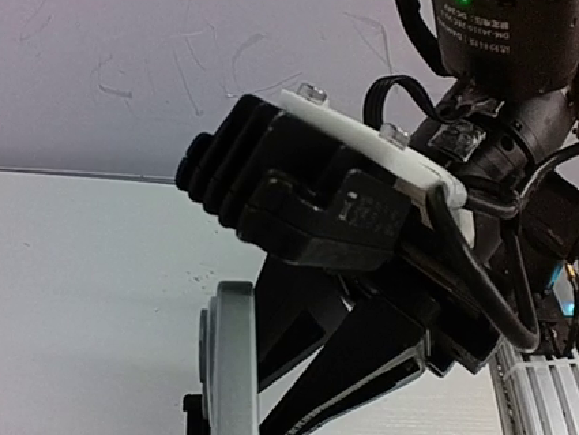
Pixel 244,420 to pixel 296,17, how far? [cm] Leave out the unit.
48.8

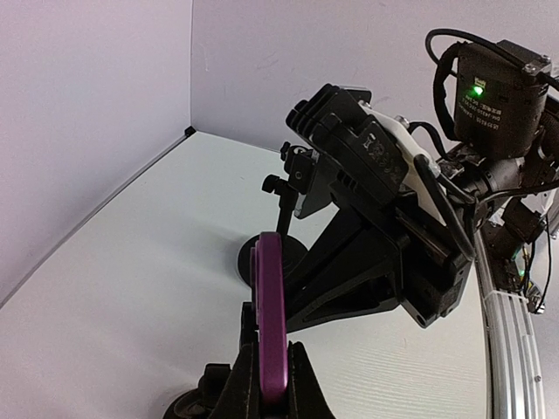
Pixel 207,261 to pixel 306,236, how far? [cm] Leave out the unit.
17.0

